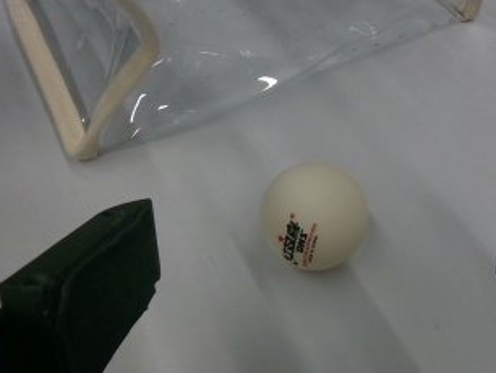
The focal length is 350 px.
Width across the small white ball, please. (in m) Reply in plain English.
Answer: Best guess: 0.038 m.
